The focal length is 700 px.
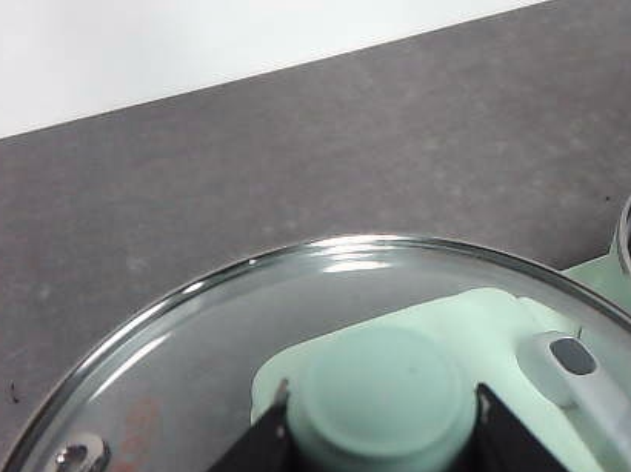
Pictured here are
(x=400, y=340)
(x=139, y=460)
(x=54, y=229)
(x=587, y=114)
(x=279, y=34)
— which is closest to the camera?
(x=400, y=340)

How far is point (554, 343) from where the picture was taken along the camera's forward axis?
0.533 feet

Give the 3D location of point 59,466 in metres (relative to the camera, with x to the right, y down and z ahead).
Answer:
(-0.053, 0.048, 0.151)

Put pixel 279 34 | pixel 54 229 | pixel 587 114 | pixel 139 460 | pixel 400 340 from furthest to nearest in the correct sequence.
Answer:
pixel 279 34, pixel 587 114, pixel 54 229, pixel 139 460, pixel 400 340

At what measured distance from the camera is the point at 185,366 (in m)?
0.166

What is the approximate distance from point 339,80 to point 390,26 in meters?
0.083

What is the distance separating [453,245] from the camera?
7.30 inches

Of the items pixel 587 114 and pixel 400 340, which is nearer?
pixel 400 340

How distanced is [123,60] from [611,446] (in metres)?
0.578

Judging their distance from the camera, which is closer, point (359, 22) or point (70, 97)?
point (70, 97)

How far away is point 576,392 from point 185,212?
45.2cm

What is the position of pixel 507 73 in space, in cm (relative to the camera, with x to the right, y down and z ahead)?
(18.8, -16.1, 67.6)

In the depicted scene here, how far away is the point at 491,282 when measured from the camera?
0.583ft

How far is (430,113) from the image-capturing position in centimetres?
64.2

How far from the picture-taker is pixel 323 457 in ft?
0.314

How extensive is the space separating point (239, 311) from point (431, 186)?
0.416 m

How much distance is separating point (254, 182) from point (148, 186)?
0.087 metres

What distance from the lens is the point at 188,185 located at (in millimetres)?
595

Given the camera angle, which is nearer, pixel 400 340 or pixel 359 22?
pixel 400 340

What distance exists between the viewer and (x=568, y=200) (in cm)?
54.9

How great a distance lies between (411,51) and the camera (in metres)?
0.714

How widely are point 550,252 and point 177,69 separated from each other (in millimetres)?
375

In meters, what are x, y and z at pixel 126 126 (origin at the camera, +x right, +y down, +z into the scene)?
(-0.169, -0.099, 0.656)
